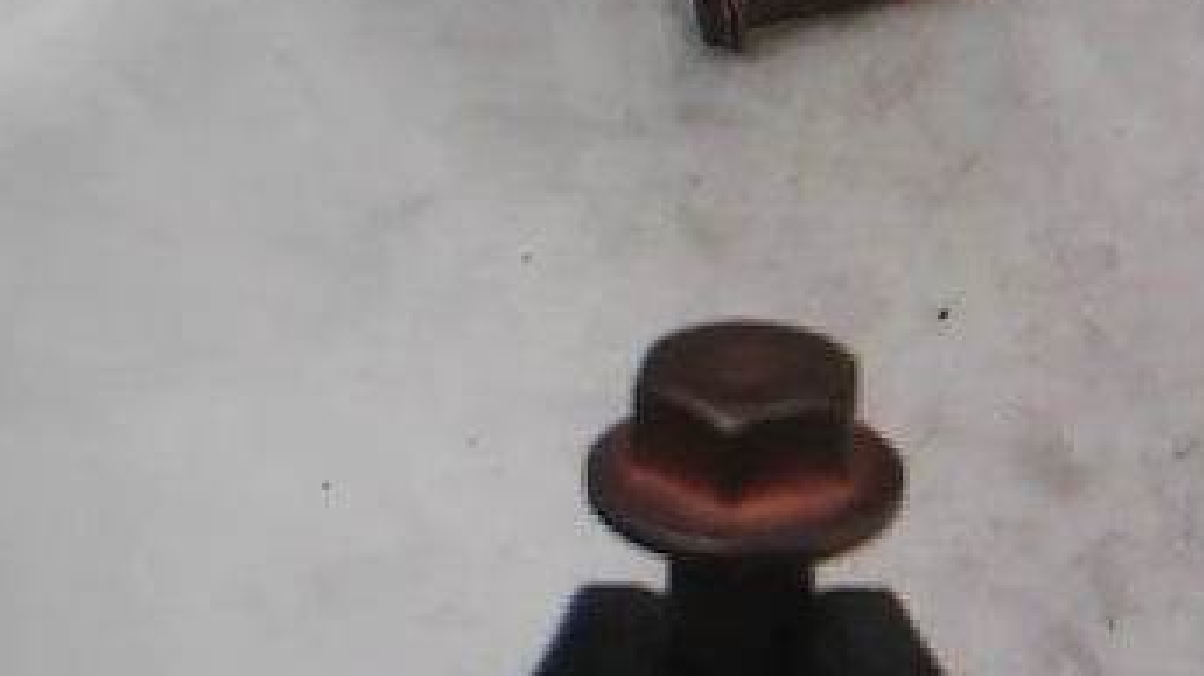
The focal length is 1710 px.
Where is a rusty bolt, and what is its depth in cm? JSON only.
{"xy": [747, 453], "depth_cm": 10.0}
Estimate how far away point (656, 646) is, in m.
0.104
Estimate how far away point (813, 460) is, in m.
0.102
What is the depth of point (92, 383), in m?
0.401
